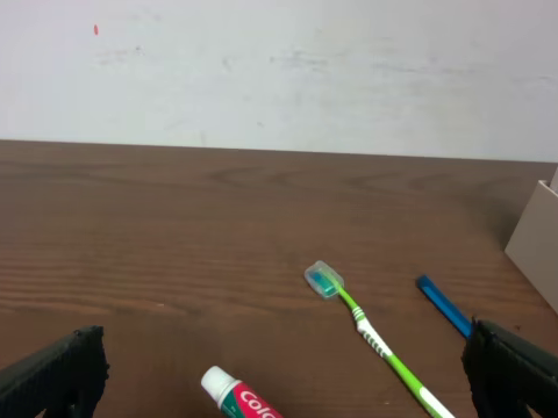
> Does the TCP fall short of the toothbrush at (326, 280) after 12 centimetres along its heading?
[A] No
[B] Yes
B
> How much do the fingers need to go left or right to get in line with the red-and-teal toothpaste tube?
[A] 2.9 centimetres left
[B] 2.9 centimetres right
A
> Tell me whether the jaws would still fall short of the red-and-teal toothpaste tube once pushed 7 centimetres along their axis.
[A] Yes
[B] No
A
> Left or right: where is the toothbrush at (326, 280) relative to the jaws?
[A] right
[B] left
A
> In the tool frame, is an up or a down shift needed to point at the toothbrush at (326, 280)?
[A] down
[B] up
A
